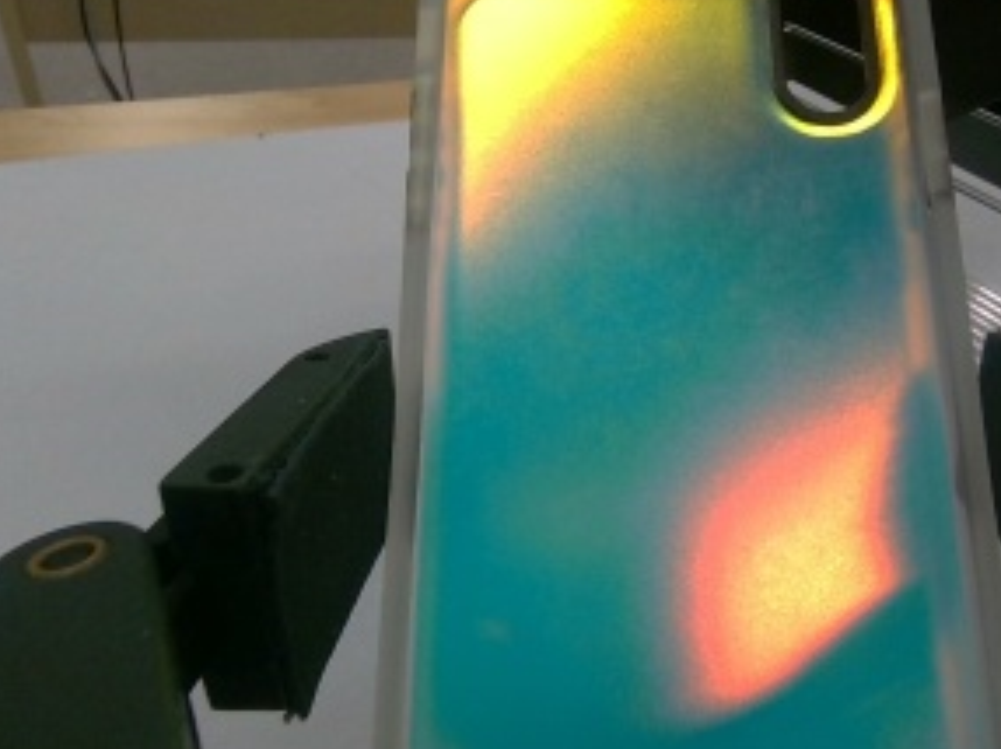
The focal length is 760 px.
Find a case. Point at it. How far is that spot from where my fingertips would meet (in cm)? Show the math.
Where the fingertips would meet: at (673, 381), depth ≈ 11.2 cm
Case: at (687, 435), depth ≈ 8.5 cm
Ahead = object depth - fingertip depth = 8.5 - 11.2 = -2.7 cm
Right of the fingertips ≈ -0.1 cm
Down from the fingertips ≈ 0.6 cm
Straight-line distance = sqrt(ahead^2 + right^2 + down^2) = sqrt((-2.7)^2 + (-0.1)^2 + 0.6^2) = 2.8 cm
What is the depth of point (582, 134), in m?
0.094
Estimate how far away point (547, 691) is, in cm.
7.9
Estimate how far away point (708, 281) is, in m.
0.089
